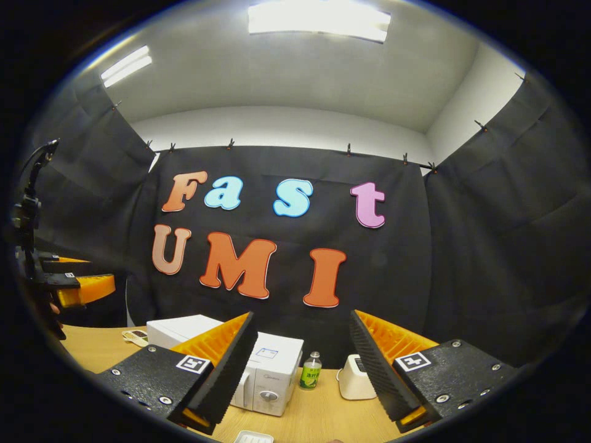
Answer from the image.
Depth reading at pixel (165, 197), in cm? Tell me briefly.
Roughly 103.2 centimeters.
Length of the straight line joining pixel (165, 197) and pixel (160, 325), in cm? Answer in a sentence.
The distance is about 92.3 centimeters.
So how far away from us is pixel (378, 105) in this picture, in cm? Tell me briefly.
Roughly 167.9 centimeters from the viewpoint.
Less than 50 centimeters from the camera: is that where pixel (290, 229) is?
No.
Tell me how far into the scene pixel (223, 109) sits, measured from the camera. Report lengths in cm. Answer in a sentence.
That's 194.9 centimeters.
